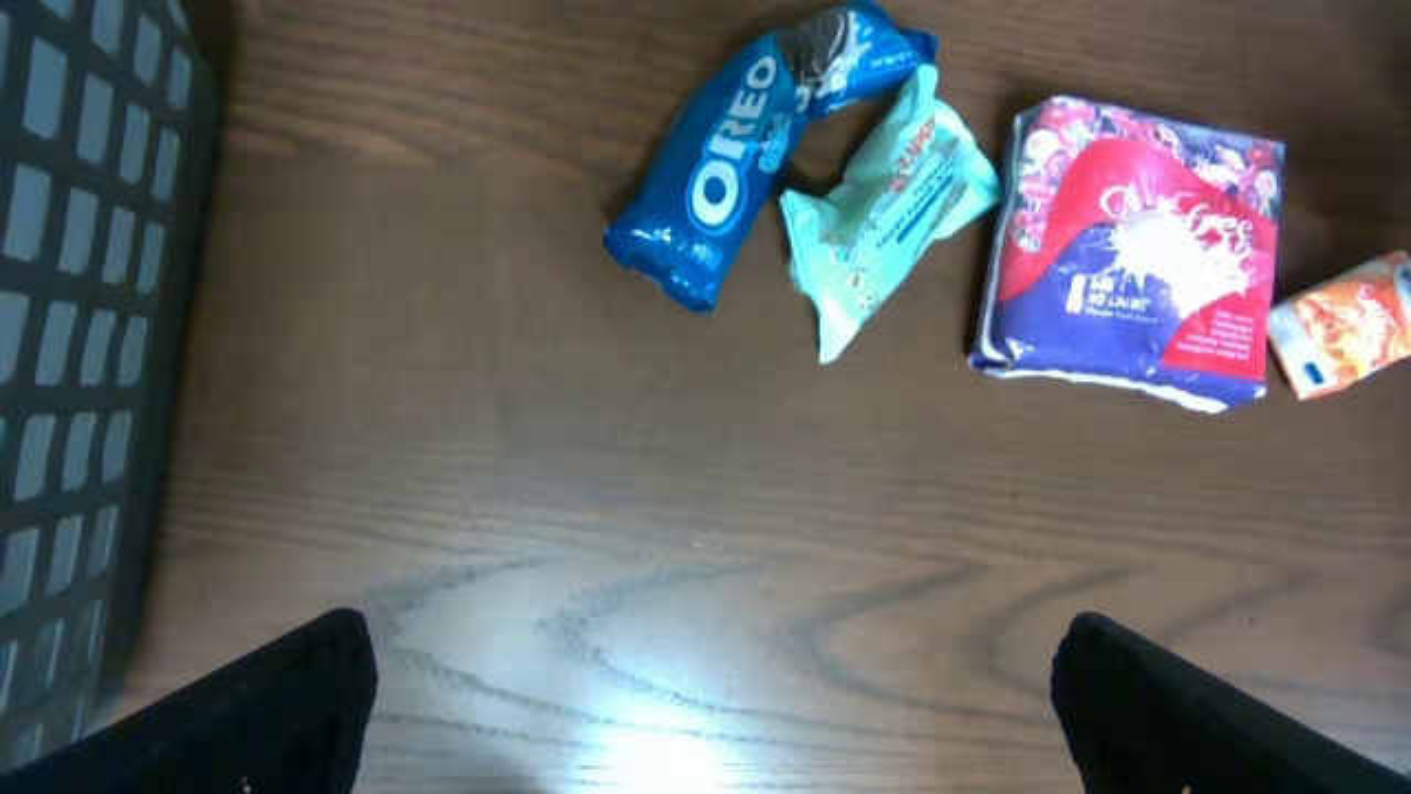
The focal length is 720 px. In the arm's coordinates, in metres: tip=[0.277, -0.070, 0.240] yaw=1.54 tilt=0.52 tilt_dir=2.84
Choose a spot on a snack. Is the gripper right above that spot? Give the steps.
Snack: at (918, 186)
Going straight down, the gripper lands at: (631, 489)
Error right in the picture ≈ 0.122 m
Error up in the picture ≈ 0.137 m
Picture right, in the arm's axes = (cos(yaw), sin(yaw)) = (cos(1.54), sin(1.54)) = (0.031, 1.000)
Picture up, in the arm's axes = (-sin(yaw), cos(yaw)) = (-1.000, 0.031)
Move = error right · picture right + error up · picture up = 0.122 · (0.031, 1.000) + 0.137 · (-1.000, 0.031) = (-0.133, 0.126) m
Target = tip + move = (0.277, -0.070) + (-0.133, 0.126) = (0.144, 0.056) m
Distance to move = √((-0.133)² + 0.126²) = 0.183 m
Lined up (within 0.02 m)? 0.183 ≥ 0.02, so no
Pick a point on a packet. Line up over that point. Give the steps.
Packet: at (1339, 329)
Going straight down, the gripper lands at: (631, 489)
Error right in the picture ≈ 0.349 m
Error up in the picture ≈ 0.081 m
Picture right, in the arm's axes = (cos(yaw), sin(yaw)) = (cos(1.54), sin(1.54)) = (0.031, 1.000)
Picture up, in the arm's axes = (-sin(yaw), cos(yaw)) = (-1.000, 0.031)
Move = error right · picture right + error up · picture up = 0.349 · (0.031, 1.000) + 0.081 · (-1.000, 0.031) = (-0.070, 0.352) m
Target = tip + move = (0.277, -0.070) + (-0.070, 0.352) = (0.207, 0.282) m
Distance to move = √((-0.070)² + 0.352²) = 0.359 m
Lined up already (within 0.02 m)? 0.359 ≥ 0.02, so no
